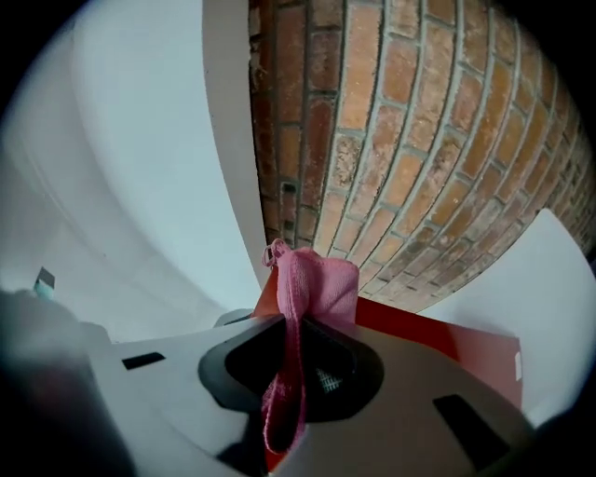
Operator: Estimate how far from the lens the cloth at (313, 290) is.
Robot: Roughly 11.2 centimeters.
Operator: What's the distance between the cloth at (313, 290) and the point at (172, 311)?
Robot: Straight line: 205.2 centimeters.
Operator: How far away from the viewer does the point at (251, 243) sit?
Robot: Estimated at 36.1 centimeters.
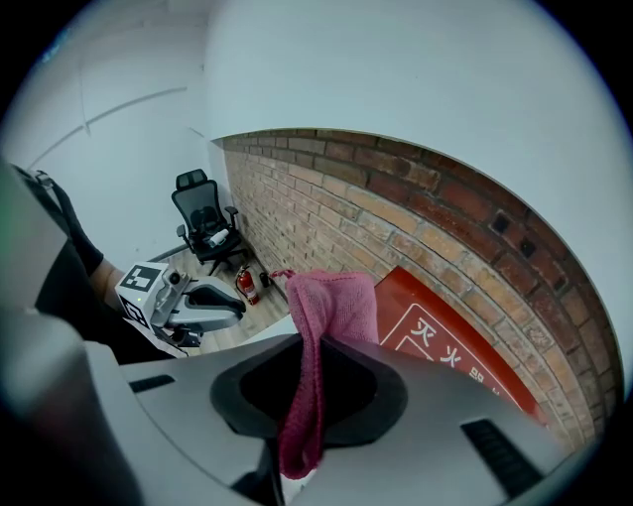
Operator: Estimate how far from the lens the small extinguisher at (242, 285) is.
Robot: Roughly 120.0 centimeters.
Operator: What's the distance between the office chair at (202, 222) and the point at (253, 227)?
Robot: Straight line: 65.6 centimeters.
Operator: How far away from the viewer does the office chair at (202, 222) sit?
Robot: Estimated at 145.9 centimeters.
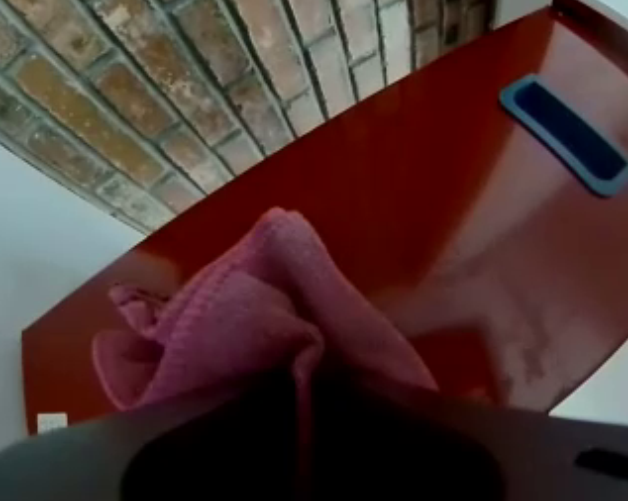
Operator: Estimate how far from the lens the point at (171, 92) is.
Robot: Roughly 30.3 centimeters.
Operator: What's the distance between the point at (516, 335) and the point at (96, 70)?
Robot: Straight line: 41.4 centimeters.
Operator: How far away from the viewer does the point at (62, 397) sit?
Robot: Estimated at 15.0 centimeters.
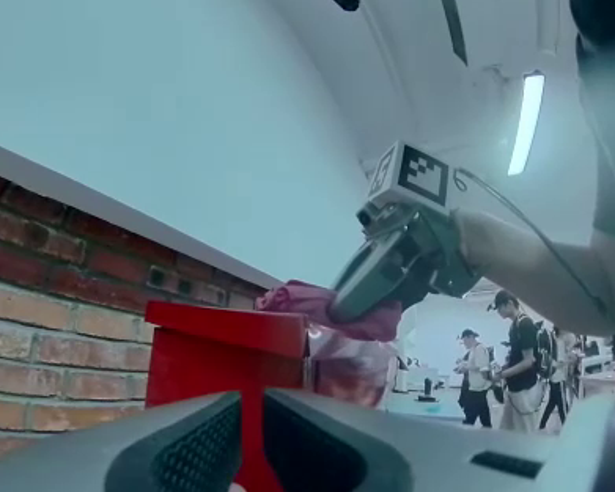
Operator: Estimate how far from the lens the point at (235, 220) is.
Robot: Roughly 48.6 centimeters.
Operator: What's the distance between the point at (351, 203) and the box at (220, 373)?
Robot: Straight line: 148.1 centimeters.
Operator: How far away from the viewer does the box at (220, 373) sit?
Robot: Estimated at 14.5 centimeters.
